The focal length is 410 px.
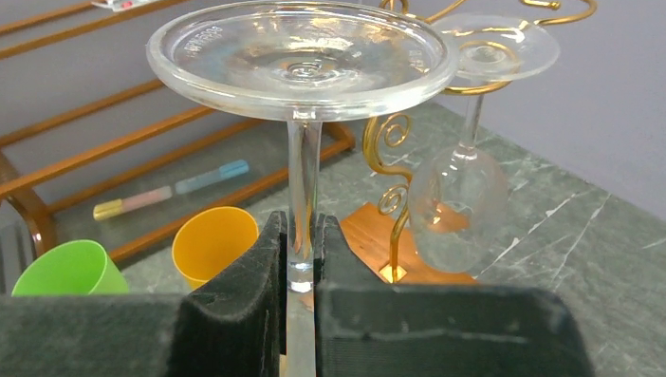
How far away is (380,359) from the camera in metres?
0.031

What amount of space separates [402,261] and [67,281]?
36.3 cm

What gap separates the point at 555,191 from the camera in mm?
594

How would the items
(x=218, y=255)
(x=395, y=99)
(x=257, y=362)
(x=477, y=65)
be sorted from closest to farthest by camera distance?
(x=257, y=362) → (x=395, y=99) → (x=477, y=65) → (x=218, y=255)

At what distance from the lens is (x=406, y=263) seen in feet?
1.669

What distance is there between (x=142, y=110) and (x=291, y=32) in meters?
0.604

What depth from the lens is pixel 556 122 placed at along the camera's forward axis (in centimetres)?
60.4

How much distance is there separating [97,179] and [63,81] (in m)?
0.175

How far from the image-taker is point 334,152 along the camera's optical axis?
67.6 cm

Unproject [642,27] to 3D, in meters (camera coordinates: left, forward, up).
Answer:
(-0.347, 0.457, 0.181)

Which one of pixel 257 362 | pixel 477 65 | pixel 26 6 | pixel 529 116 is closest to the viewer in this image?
pixel 257 362

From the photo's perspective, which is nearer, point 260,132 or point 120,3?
point 120,3

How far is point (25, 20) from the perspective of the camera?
0.502 m

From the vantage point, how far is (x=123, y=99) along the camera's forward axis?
24.10 inches

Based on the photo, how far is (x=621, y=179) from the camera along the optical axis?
0.562 m

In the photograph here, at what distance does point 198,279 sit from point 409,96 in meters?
0.338

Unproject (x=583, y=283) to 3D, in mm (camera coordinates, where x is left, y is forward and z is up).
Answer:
(-294, 489, -111)

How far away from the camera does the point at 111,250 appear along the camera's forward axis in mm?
595

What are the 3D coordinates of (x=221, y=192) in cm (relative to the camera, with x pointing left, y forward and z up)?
(17.6, 64.5, -0.6)

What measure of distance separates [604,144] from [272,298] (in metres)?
0.620

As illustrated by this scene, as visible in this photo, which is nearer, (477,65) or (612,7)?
(477,65)

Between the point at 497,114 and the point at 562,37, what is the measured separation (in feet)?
0.541
